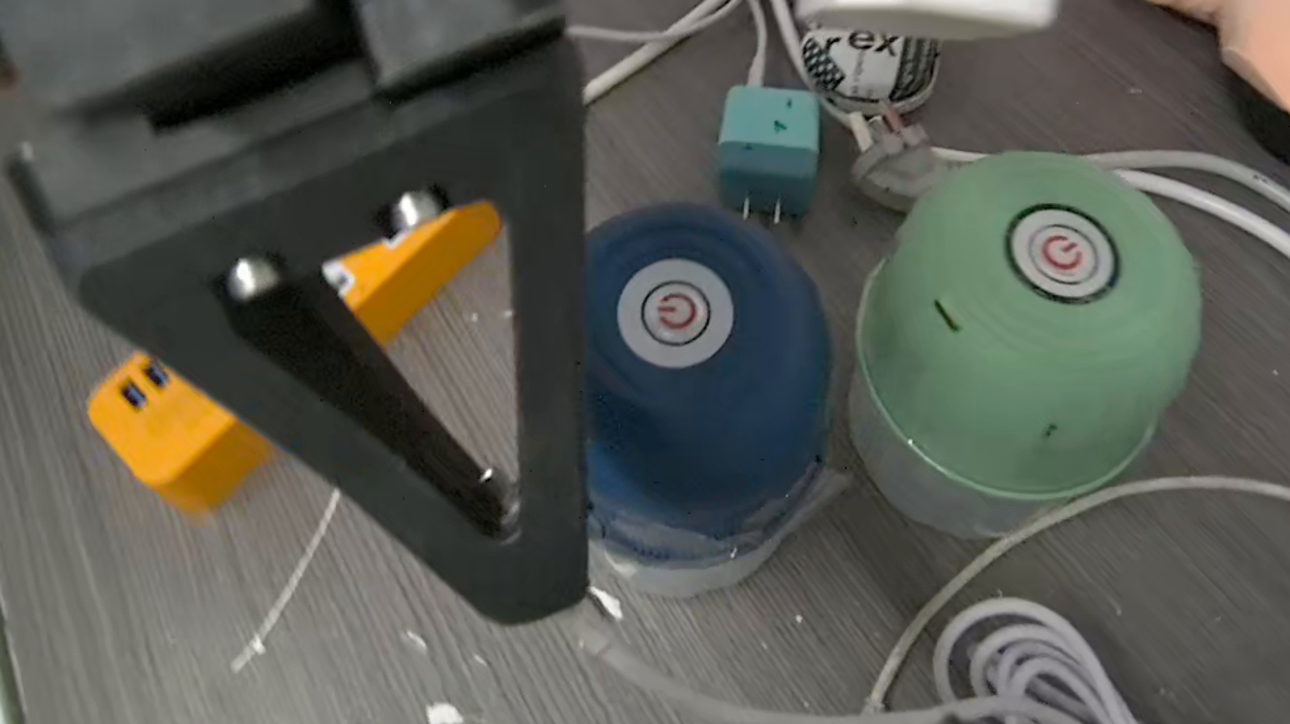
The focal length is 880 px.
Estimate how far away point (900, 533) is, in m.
0.306
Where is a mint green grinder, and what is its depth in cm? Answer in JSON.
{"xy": [1032, 302], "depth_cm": 22.3}
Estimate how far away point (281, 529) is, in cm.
32.0
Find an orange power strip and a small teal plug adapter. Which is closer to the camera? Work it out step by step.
Orange power strip: pixel (166, 428), depth: about 30.7 cm
Small teal plug adapter: pixel (769, 116), depth: about 36.7 cm
Comparison: 30.7 < 36.7
Answer: orange power strip
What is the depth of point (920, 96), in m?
0.379
